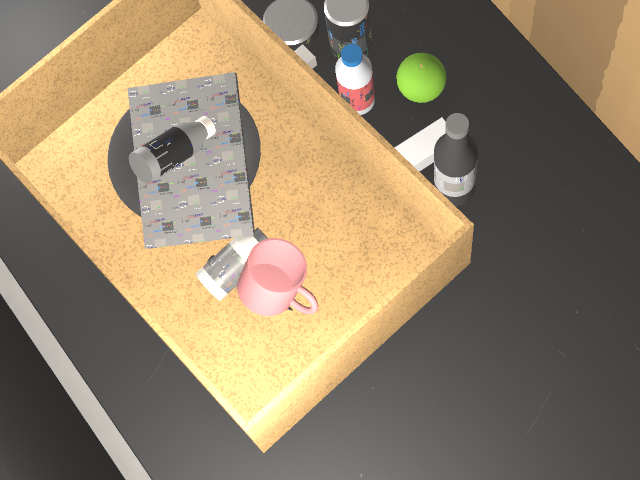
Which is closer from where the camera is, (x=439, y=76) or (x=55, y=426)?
(x=439, y=76)

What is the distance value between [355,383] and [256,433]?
19.7 centimetres

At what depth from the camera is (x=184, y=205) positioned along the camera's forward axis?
5.821 feet

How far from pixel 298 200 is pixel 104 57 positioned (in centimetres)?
36.2

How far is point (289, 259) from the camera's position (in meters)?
1.737

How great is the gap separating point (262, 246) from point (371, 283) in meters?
0.182

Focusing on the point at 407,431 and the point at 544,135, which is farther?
the point at 544,135

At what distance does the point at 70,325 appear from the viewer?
5.954 feet

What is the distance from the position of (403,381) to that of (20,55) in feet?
2.615

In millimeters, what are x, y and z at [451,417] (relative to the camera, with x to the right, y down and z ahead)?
(182, 246, 1725)

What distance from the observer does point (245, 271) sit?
66.54 inches

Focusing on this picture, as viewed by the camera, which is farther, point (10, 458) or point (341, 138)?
point (341, 138)

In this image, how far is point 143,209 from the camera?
1.784 m

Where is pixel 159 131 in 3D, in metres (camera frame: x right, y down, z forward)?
(-0.230, -0.156, 1.784)

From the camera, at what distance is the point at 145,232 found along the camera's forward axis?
1.782 metres

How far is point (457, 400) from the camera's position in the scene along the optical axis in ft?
5.680

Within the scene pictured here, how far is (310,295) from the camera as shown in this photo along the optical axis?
168.8cm
